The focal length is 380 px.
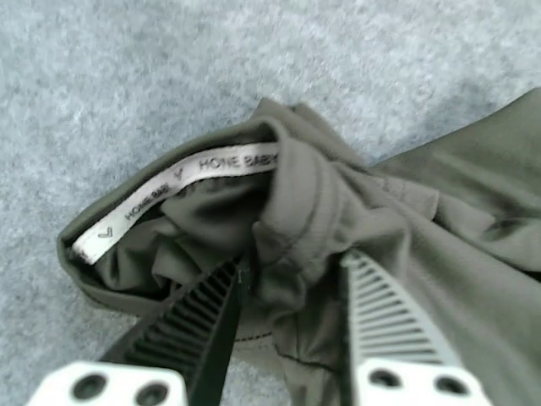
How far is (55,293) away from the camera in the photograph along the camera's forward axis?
15.8 cm

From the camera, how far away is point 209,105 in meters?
0.178

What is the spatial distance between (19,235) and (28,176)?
0.085 feet

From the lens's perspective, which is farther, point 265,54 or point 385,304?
point 265,54

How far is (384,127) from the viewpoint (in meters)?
0.181

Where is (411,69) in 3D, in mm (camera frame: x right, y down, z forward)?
(72, -63, 188)

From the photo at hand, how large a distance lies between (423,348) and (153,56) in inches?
6.52

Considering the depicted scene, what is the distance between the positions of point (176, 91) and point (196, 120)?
0.017 m

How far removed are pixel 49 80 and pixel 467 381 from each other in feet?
0.643

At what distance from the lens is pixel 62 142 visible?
6.76 inches

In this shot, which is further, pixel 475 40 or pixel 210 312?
pixel 475 40

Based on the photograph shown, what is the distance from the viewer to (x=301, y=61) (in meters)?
0.188

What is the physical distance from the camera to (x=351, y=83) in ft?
0.613

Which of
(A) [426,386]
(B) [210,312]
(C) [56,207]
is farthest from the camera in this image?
(C) [56,207]

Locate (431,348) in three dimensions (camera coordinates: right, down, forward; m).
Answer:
(0.037, 0.033, 0.085)

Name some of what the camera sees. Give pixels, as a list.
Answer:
- pale label strip (173, 176)

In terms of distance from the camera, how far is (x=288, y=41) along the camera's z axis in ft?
0.621

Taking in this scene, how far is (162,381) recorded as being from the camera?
0.232 feet
